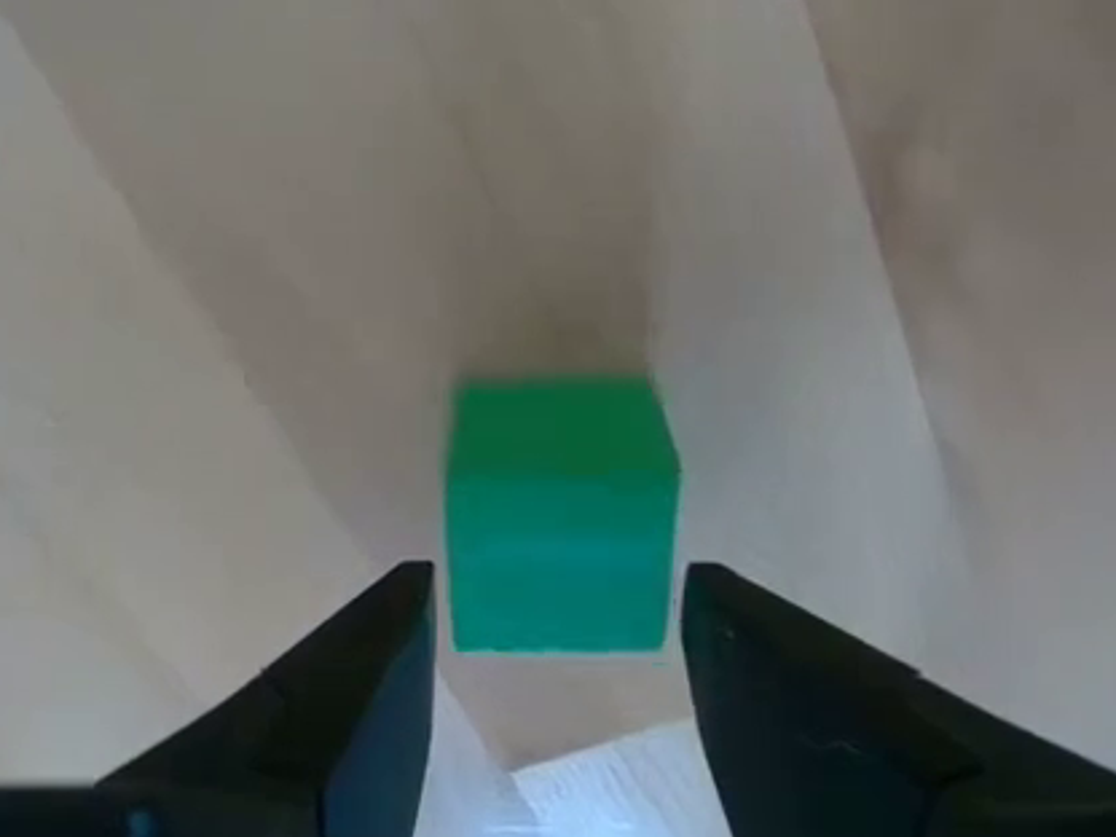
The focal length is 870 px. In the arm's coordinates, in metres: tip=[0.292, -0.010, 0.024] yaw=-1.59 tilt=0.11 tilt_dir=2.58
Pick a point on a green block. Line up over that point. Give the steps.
Green block: pixel (562, 476)
Where the gripper would land: (559, 584)
Error right in the picture ≈ 0.000 m
Error up in the picture ≈ 0.014 m
Picture right, in the arm's axes = (cos(yaw), sin(yaw)) = (cos(-1.59), sin(-1.59)) = (-0.019, -1.000)
Picture up, in the arm's axes = (-sin(yaw), cos(yaw)) = (1.000, -0.019)
Move = error right × picture right + error up × picture up = 0.000 × (-0.019, -1.000) + 0.014 × (1.000, -0.019) = (0.014, 0.000) m
New position = tip + move = (0.292, -0.010) + (0.014, 0.000) = (0.306, -0.010) m
Length of the move = √(0.014² + 0.000²) = 0.014 m
Lined up already (within 0.02 m)? 0.014 < 0.02, so yes
